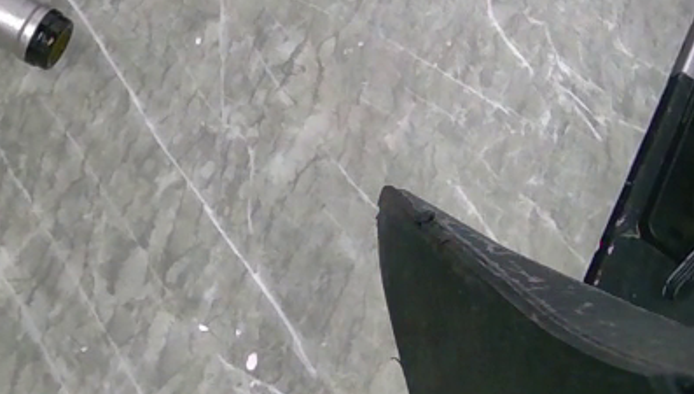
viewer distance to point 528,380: 9.3 cm.
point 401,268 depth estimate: 14.0 cm.
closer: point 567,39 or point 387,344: Point 387,344.
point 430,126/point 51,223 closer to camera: Point 51,223.
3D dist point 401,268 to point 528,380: 4.9 cm.
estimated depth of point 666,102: 51.4 cm.
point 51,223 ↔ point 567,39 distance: 33.3 cm.
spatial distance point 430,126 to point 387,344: 12.4 cm.
